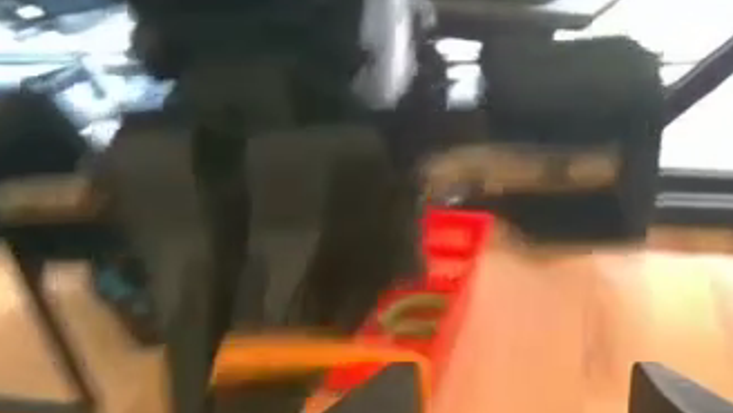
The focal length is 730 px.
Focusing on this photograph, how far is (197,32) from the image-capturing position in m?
0.182

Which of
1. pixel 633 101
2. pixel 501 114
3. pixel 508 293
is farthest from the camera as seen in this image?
pixel 508 293

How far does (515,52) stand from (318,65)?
4.8 centimetres

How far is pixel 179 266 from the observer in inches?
6.49

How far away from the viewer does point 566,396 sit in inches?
16.80

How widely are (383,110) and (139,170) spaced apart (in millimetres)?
57

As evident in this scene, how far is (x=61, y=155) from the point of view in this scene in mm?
205

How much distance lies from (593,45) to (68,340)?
0.370 meters

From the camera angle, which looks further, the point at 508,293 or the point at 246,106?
the point at 508,293

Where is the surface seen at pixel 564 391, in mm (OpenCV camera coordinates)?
(123, 115, 431)

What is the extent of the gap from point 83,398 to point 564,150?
37.8 cm

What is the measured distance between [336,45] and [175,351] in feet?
0.258

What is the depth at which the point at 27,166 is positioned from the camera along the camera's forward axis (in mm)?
204

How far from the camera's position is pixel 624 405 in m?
0.415

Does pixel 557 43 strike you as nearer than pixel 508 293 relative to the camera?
Yes

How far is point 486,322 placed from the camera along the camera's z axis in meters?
0.499

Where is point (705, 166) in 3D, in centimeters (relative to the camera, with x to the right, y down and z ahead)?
(29.9, -3.6, 61.2)

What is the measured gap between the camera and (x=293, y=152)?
159 mm

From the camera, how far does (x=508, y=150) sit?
172 mm

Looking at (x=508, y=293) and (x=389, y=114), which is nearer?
(x=389, y=114)

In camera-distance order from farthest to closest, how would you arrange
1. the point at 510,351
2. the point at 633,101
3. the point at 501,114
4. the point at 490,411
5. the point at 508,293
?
the point at 508,293
the point at 510,351
the point at 490,411
the point at 501,114
the point at 633,101

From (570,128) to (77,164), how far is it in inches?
5.18

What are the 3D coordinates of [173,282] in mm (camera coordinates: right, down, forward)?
(-42, 17, 164)
